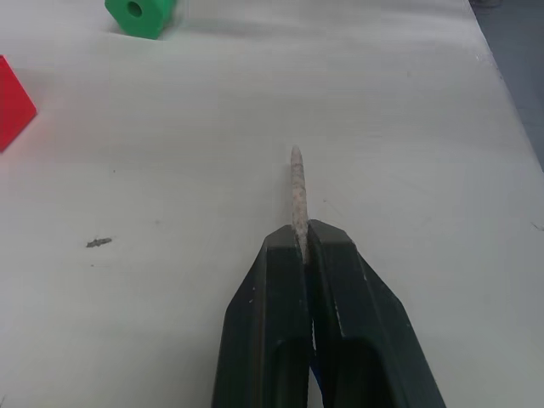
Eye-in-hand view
Does point <320, 269> or point <513, 104> sit farther from the camera? Answer: Point <513, 104>
Tell me how far into the scene point <144, 324> sits, measured from the camera. I need it in inches. Answer: 3.8 in
I want to know how far point <286, 272> is from point <513, 104>. I need it in inches. Answer: 7.0 in
Is point <107, 259> farther from the camera than point <286, 272>? Answer: Yes
Please report the distance between the lens and point <324, 292>. I need it in inches. Answer: 2.6 in
What's the camera depth reading for point <343, 280>, in inches? Answer: 2.6 in
